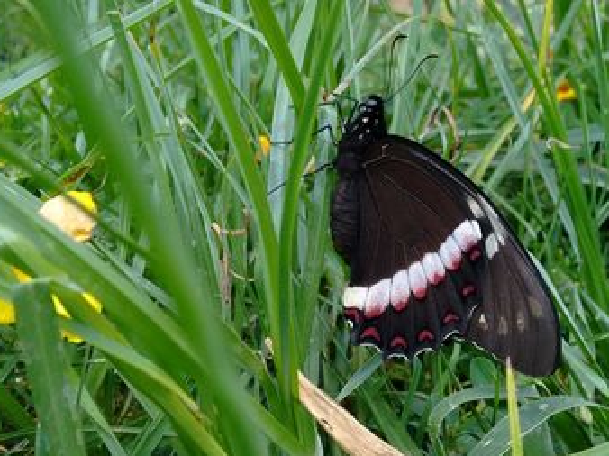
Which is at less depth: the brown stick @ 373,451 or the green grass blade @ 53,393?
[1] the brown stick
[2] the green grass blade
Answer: 2
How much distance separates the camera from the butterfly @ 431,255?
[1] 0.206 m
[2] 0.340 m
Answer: 2
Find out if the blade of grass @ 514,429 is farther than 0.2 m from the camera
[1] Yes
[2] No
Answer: 1
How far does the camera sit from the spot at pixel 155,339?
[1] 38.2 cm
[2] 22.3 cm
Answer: 2
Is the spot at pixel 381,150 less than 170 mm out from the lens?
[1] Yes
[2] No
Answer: 2
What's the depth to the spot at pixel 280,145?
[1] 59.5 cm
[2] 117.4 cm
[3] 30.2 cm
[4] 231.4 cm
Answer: 3
